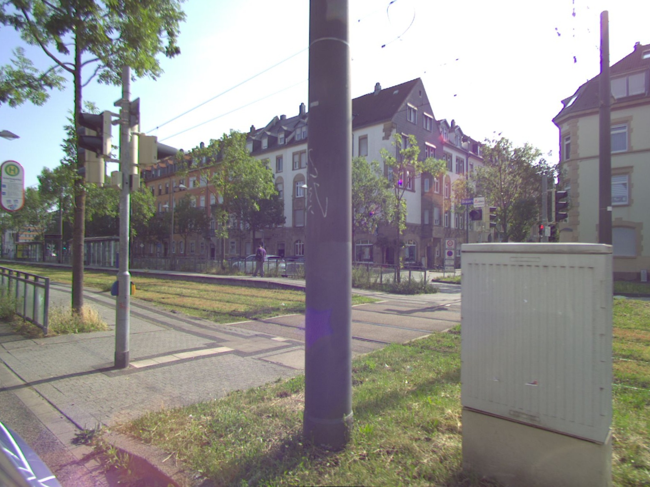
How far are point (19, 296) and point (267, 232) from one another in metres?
44.8

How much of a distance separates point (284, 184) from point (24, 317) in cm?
4478

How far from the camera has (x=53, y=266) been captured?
41796 mm

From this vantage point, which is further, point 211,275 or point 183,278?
point 211,275

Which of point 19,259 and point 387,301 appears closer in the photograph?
point 387,301

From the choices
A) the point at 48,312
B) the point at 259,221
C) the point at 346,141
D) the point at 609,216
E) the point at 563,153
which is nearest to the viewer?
the point at 346,141

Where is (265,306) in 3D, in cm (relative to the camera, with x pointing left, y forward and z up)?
(174, 1208, -182)

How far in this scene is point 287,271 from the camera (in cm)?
2421

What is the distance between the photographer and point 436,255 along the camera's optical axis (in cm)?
4788

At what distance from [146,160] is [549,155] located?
2540cm

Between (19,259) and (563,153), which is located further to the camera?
(19,259)

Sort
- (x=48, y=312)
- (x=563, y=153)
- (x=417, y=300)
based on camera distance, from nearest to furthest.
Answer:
1. (x=48, y=312)
2. (x=417, y=300)
3. (x=563, y=153)

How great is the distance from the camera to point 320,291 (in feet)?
50.4

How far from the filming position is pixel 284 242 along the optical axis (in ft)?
169

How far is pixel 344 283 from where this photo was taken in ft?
57.2

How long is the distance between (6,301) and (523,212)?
2228 centimetres

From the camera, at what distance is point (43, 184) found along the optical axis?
131 ft

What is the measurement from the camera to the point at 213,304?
12474 millimetres

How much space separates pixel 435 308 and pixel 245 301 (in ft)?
20.0

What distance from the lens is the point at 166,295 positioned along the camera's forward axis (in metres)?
15.6

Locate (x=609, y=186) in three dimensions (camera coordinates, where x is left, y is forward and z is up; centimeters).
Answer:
(-811, 1135, 157)

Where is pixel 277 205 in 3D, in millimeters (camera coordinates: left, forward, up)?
(4756, 41123, 3701)

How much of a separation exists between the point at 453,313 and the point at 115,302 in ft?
30.3
